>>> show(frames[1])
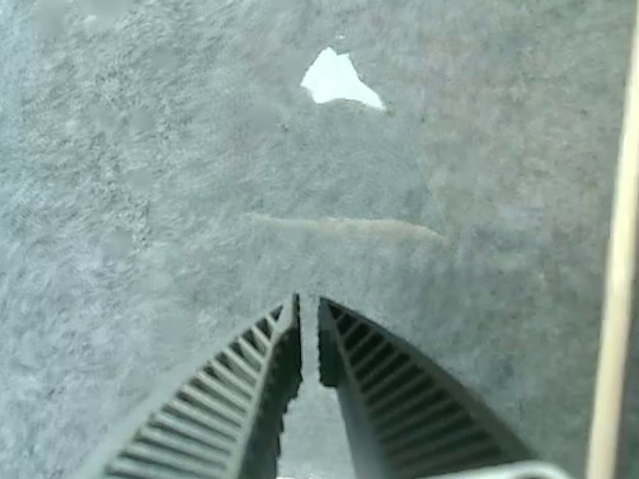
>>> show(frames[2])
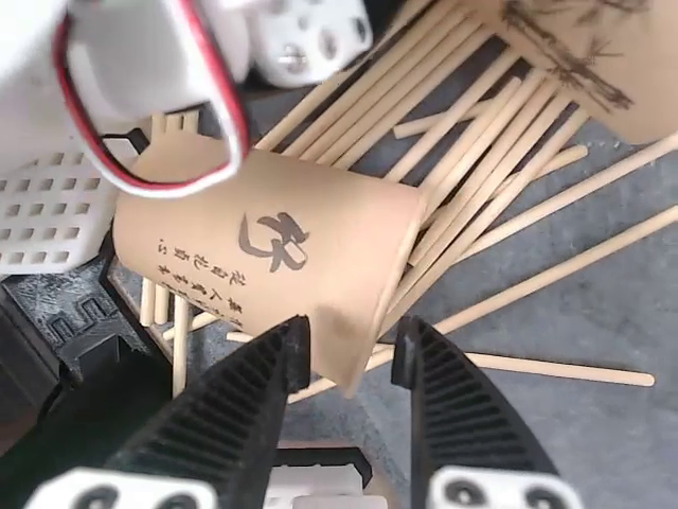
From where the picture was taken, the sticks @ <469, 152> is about 7.7 inches away.
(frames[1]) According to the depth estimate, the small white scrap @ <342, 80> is 7.5 inches from the camera.
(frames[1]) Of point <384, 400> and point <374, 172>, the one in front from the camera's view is point <384, 400>.
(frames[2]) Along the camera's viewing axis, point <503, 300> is 8.2 inches out.
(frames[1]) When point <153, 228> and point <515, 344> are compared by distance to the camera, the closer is point <515, 344>.
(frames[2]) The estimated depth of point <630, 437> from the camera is 8.8 inches.
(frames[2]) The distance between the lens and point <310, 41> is 3.5 inches.
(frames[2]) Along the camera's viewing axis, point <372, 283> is 5.8 inches out.
